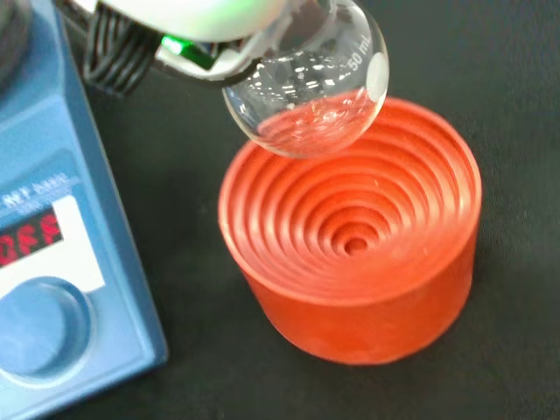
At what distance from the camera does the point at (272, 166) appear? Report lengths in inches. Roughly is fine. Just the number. 8
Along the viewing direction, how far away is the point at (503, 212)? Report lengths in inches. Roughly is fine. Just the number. 9
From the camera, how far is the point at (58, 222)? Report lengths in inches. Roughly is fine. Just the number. 8
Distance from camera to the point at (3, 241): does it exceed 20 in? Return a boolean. False
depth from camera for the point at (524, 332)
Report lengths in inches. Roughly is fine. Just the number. 8
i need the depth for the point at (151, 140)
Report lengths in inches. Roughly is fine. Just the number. 12
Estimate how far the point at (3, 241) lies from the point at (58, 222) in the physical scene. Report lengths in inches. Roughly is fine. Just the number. 1
